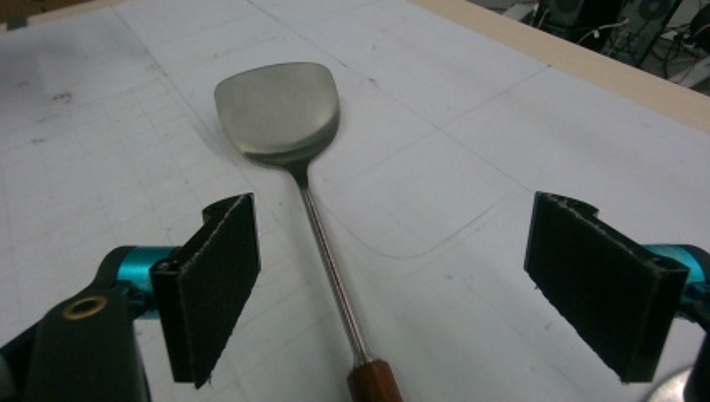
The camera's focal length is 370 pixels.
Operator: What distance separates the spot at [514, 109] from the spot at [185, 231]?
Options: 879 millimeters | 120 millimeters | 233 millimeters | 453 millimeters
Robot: 233 millimeters
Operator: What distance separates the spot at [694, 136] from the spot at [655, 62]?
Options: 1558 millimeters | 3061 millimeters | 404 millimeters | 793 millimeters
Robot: 1558 millimeters
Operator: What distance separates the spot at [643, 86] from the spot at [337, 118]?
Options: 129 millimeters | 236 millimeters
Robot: 236 millimeters
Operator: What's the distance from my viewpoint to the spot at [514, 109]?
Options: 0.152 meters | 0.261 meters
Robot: 0.261 meters
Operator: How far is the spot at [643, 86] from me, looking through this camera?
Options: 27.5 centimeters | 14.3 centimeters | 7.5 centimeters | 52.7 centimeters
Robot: 27.5 centimeters
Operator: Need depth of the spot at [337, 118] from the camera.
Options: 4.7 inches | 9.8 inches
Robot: 9.8 inches
